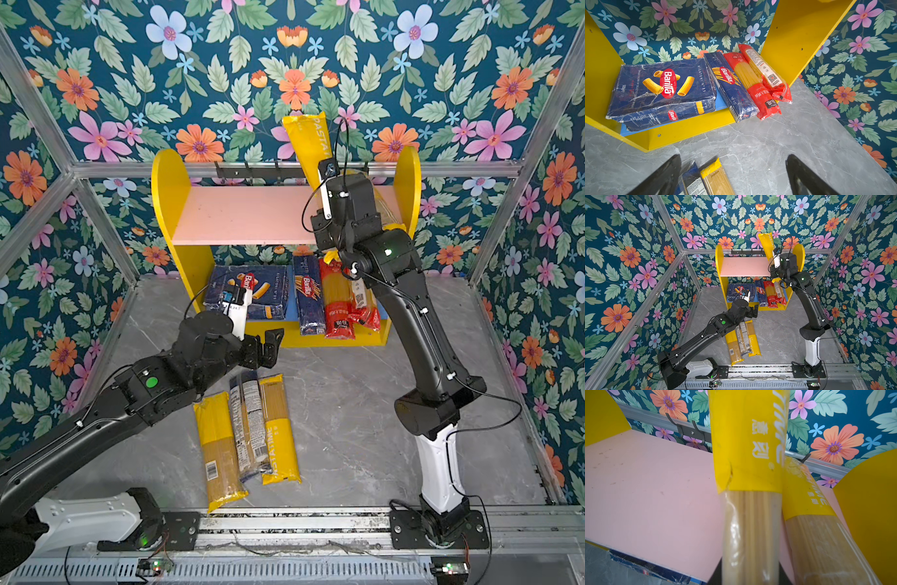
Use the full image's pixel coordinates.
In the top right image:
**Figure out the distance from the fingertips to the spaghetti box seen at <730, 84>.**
0.235 m.

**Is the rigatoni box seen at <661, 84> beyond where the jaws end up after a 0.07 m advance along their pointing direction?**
Yes.

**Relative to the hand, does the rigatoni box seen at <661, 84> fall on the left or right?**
Left.

